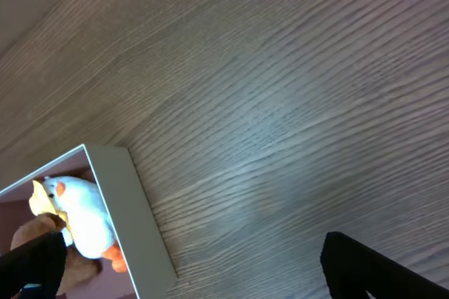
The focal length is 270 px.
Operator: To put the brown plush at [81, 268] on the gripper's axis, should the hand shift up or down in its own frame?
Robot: To aim directly at the brown plush at [81, 268], the end effector must shift, in its own frame, down.
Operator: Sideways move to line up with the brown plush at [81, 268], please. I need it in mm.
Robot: 146mm left to line up with the brown plush at [81, 268].
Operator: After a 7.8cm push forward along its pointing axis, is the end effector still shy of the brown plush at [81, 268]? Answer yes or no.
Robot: yes
